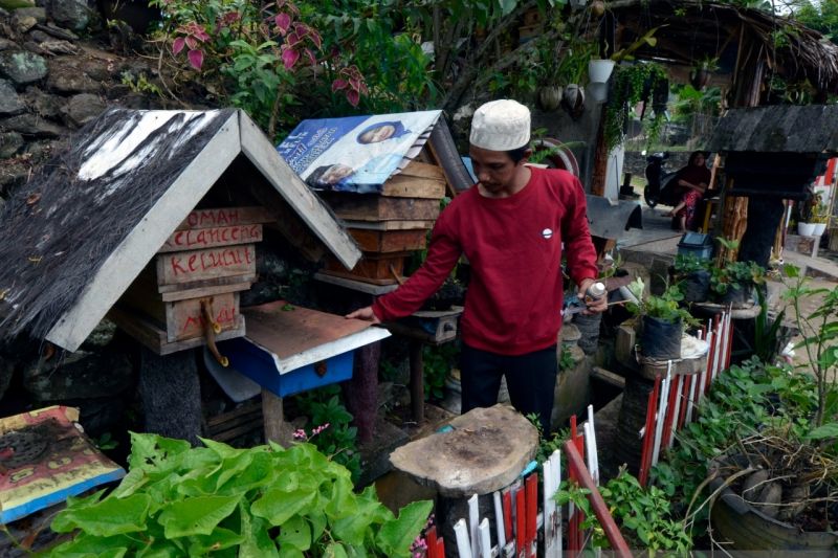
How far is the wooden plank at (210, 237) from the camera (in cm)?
206.1
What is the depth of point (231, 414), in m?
3.221
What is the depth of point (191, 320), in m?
2.094
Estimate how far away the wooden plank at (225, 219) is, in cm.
209.4
